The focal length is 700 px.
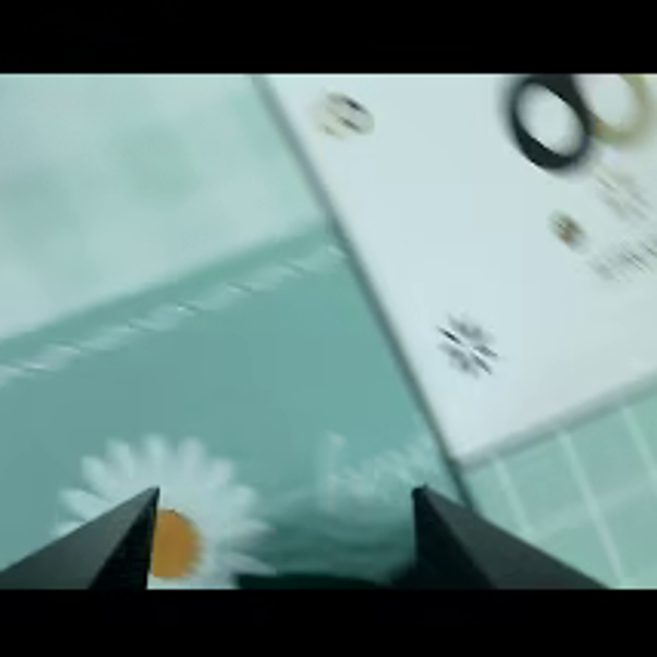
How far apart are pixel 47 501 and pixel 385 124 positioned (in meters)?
0.32

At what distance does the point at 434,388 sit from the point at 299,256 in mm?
121

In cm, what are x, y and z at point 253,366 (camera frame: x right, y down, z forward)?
(-4.6, 2.4, 43.0)

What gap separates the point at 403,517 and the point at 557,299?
182 mm

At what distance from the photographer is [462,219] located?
484 millimetres

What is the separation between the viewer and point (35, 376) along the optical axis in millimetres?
399

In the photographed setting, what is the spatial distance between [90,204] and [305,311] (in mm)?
148

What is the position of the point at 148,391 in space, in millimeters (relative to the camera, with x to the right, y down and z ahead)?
(-107, 37, 411)

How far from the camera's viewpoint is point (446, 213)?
1.582 ft

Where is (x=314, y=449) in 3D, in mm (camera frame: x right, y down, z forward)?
(-8, 75, 430)

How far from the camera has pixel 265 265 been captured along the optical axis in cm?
44.4

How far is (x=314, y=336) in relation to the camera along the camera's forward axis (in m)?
0.44

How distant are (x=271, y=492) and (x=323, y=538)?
0.04m

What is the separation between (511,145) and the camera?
50.5 cm

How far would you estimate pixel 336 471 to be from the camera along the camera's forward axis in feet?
1.41

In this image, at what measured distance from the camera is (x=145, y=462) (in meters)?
0.40

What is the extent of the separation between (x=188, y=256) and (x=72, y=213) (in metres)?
0.07

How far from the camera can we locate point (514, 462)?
1.515 ft
